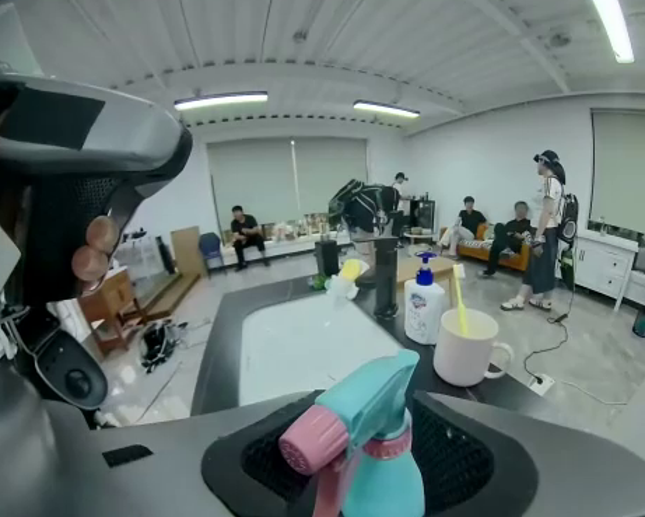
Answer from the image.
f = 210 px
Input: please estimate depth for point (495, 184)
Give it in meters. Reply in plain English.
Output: From where the picture was taken, point (495, 184) is about 2.74 meters away.
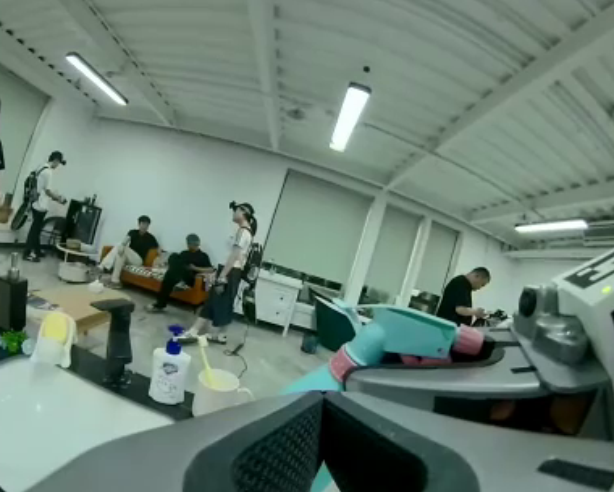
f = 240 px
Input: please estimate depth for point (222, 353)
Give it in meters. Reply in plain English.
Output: From where the picture was taken, point (222, 353) is about 2.14 meters away.
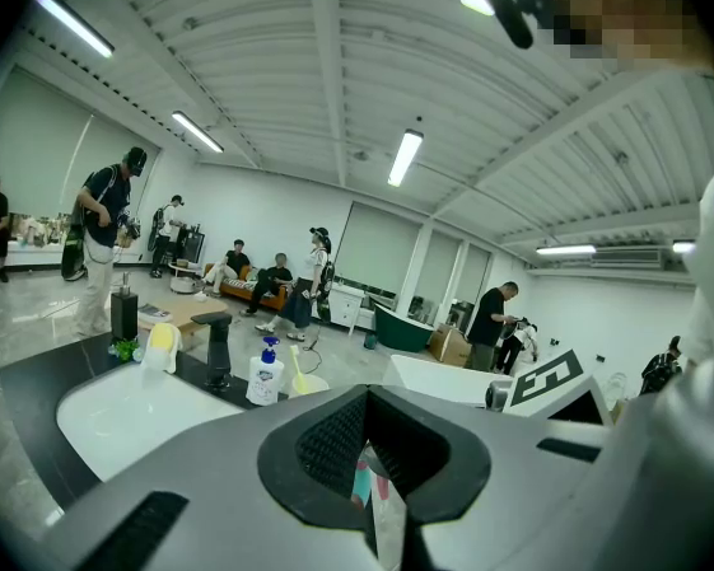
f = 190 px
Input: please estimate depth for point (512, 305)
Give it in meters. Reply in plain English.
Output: From where the picture was taken, point (512, 305) is about 3.79 meters away.
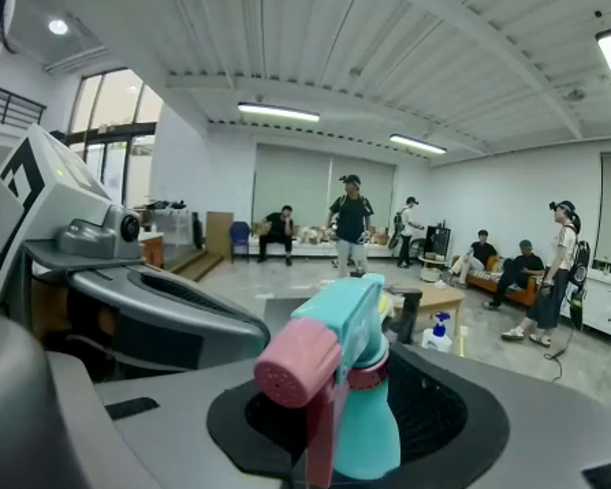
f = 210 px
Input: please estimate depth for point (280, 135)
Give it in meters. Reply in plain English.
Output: From where the picture was taken, point (280, 135) is about 4.27 meters away.
